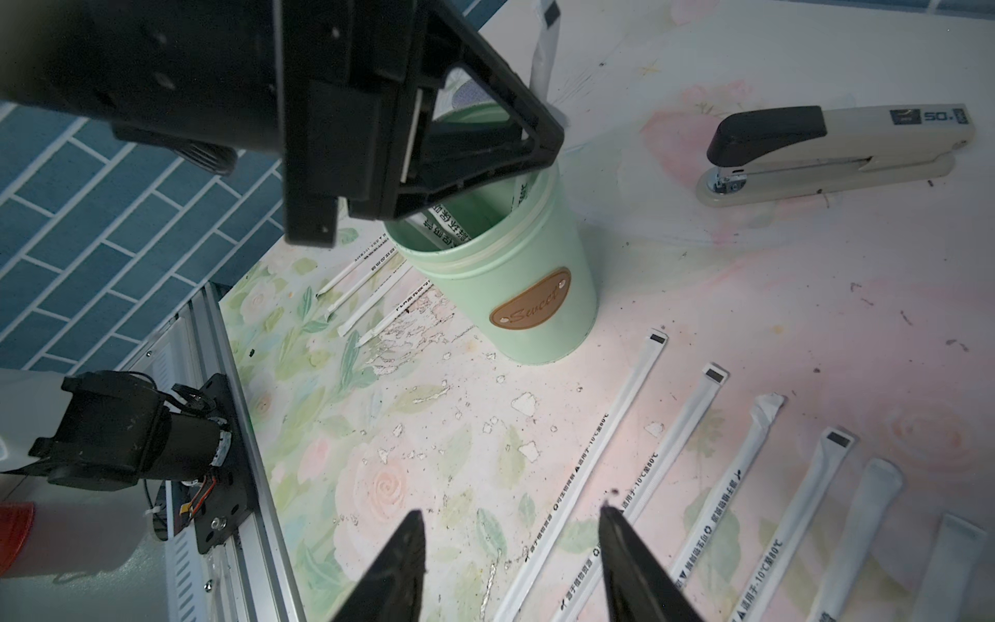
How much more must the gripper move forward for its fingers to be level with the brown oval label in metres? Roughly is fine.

0.15 m

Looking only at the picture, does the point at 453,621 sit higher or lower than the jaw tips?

lower

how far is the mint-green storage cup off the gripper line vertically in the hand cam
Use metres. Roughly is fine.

0.02 m up

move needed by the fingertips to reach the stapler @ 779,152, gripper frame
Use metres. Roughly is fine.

0.20 m to the right, 0.08 m up, 0.21 m forward

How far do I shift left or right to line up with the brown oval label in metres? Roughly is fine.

0.02 m to the right

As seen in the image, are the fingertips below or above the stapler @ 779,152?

below

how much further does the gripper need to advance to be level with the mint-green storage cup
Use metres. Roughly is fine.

0.14 m

